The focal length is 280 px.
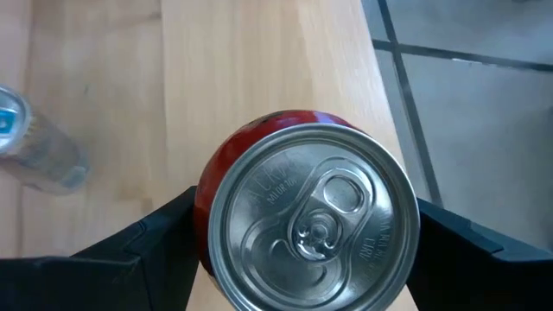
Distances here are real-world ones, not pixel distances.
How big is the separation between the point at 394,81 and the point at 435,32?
2.036ft

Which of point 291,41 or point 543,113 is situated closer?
point 291,41

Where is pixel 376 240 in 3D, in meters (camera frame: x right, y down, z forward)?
(0.028, 0.025, 0.078)

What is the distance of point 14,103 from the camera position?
7.05 inches

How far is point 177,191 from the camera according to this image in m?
0.185

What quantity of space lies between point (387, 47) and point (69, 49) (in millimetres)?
1759

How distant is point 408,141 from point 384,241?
64.61 inches

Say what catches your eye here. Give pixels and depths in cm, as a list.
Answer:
- red can (297,212): 7.5 cm

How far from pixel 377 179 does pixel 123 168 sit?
11.98 inches

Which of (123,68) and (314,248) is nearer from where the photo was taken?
(314,248)

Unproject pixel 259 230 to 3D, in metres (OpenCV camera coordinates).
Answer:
(-0.004, 0.021, 0.075)

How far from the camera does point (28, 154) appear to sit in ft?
0.623

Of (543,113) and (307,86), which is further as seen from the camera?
(543,113)

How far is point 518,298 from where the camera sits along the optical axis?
53mm

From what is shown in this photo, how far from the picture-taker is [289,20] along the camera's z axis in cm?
25.5

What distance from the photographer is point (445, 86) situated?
1779 millimetres

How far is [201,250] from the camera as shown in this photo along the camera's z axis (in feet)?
0.256

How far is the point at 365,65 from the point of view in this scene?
26.9 cm
